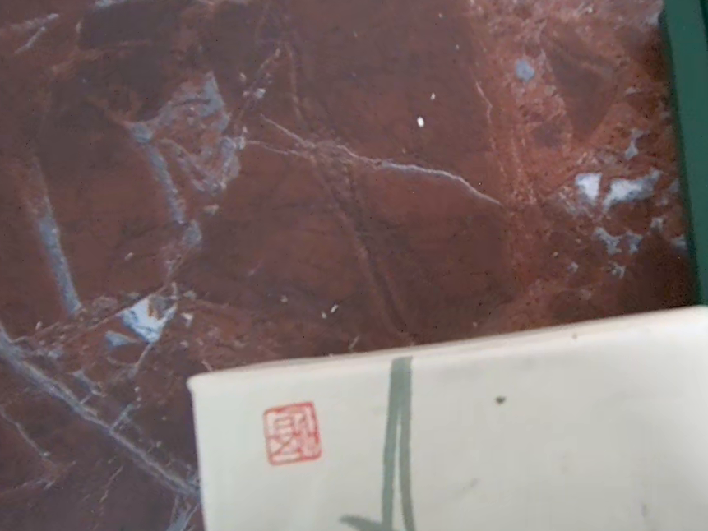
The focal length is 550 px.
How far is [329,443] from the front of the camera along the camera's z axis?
0.304ft

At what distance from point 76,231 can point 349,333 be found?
2.76 inches

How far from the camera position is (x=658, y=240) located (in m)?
0.116

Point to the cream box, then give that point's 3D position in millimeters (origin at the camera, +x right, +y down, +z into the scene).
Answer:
[460, 476], at (17, 31, 86)

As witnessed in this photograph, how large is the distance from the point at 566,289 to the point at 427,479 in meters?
0.057

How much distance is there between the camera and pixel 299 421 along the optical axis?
3.73 inches

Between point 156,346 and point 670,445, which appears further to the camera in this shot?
point 156,346

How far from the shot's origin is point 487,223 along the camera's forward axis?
0.127 m

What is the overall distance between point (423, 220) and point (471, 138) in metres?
0.022

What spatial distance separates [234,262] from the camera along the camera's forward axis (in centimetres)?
14.3

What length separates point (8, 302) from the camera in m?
0.157

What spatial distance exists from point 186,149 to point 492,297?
81 millimetres

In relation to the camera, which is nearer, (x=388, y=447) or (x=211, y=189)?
(x=388, y=447)

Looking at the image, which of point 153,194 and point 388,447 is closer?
point 388,447

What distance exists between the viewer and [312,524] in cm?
9.2

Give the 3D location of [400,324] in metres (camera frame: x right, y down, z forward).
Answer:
(0.012, 0.013, 0.131)

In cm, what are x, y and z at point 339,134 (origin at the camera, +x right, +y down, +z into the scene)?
(-0.2, -2.9, 13.9)

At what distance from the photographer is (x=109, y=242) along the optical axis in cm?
15.2
